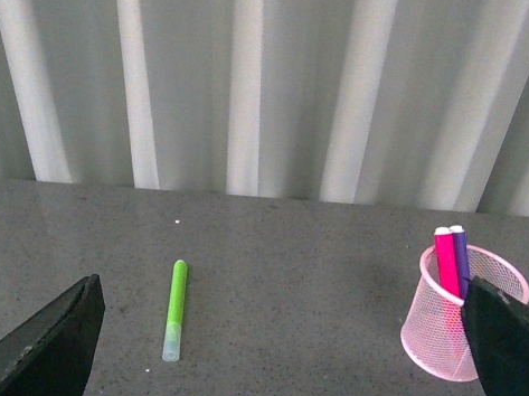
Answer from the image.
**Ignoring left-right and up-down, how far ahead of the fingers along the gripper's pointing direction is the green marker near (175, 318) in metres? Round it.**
Approximately 0.25 m.

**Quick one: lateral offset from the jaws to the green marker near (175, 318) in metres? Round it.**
0.07 m left.

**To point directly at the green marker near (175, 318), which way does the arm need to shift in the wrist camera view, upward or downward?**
Down, as the camera sees it.

